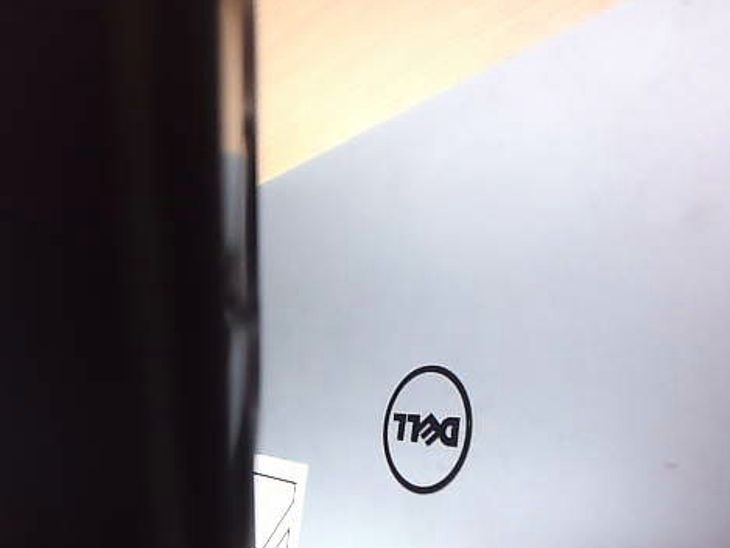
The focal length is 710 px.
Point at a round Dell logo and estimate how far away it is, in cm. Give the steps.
Position in the image: (427, 416)
Edges: (427, 366), (427, 492)
Apparent size = 492 - 366 = 126 px
Actual size ~ 3.9 cm
Distance from the camera = focal length * actual size / apparent size = 710 * 3.9 / 126 = 22.0 cm
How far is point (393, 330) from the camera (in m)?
0.242
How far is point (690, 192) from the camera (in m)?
0.158
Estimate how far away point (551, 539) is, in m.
0.175
